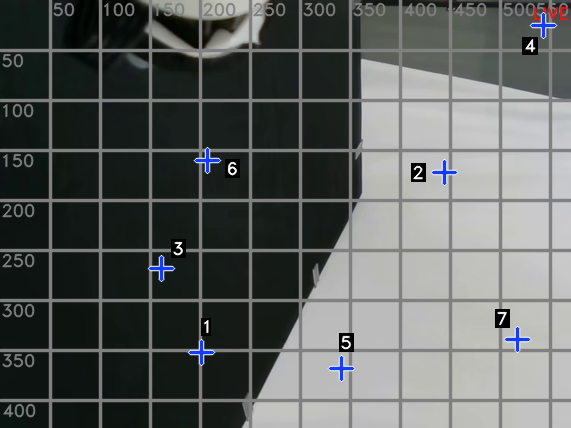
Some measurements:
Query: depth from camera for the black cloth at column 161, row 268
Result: about 50.8cm
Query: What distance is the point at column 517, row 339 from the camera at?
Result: about 84.0cm
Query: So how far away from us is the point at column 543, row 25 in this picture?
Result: about 200.1cm
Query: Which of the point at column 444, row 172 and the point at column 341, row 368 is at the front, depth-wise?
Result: the point at column 341, row 368
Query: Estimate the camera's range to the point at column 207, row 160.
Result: about 54.3cm
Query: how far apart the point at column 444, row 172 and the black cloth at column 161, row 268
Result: about 79.0cm
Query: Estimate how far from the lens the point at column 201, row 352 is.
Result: about 61.2cm
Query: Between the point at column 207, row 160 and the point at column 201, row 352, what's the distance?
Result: about 22.0cm
